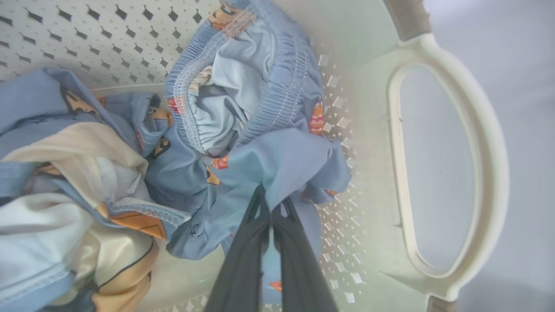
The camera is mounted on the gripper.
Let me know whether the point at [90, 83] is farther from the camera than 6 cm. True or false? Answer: true
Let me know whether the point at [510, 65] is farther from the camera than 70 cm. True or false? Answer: false
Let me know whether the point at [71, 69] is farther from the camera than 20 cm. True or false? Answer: false
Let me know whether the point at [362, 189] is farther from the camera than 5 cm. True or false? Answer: true
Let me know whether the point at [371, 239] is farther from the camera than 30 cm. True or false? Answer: false
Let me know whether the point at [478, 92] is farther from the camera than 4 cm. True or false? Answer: true
